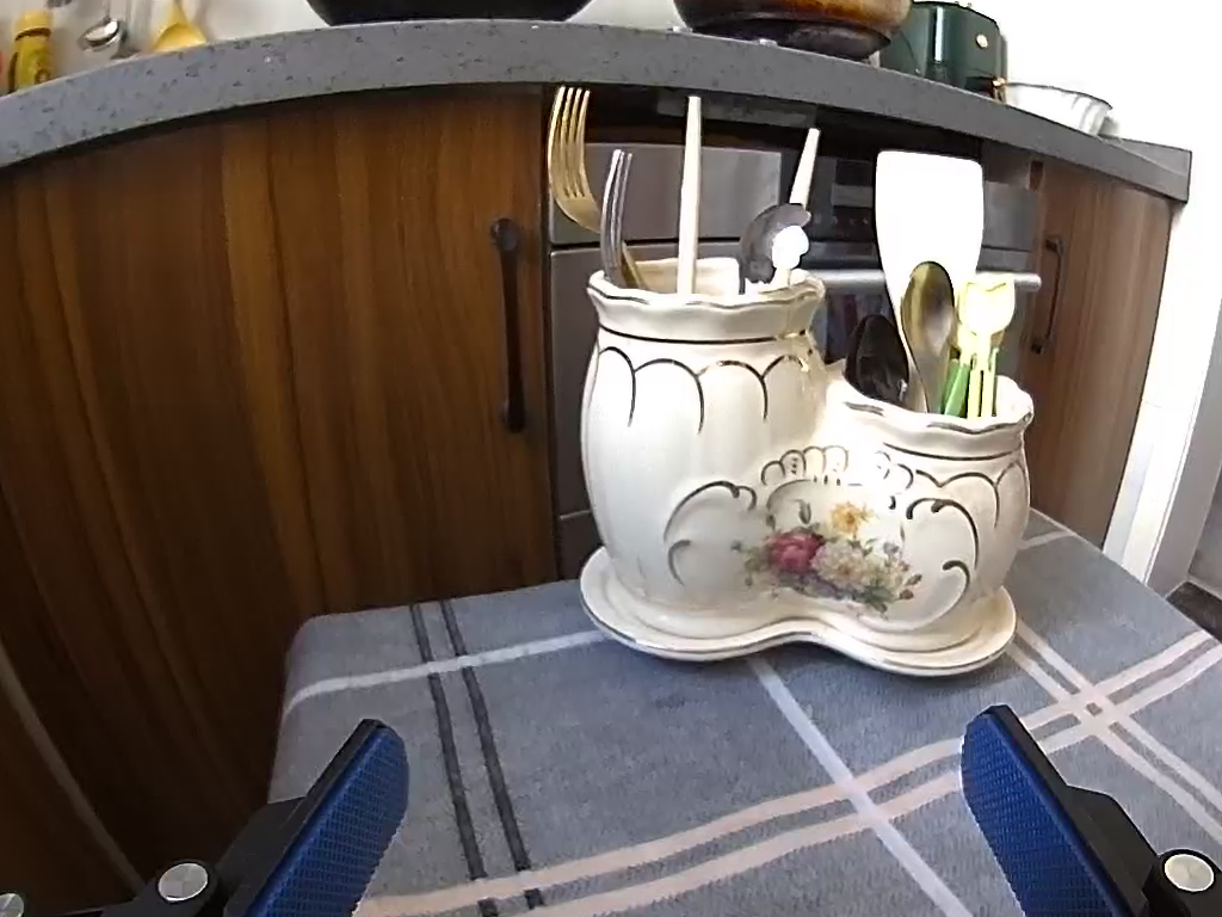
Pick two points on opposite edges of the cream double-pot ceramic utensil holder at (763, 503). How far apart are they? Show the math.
True size ≈ 16.2 cm
Opposite edges: (582, 449), (1026, 479)
Size in pixels = √((1026 − 582)² + (479 − 449)²) = 445 px
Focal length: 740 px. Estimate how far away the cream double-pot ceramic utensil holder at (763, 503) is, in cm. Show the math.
Distance from the camera = focal length × true size / size in pixels = 740 × 16.2 / 445 = 26.9 cm
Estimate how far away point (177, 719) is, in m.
0.458
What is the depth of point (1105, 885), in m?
0.066
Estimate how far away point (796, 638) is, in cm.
28.5
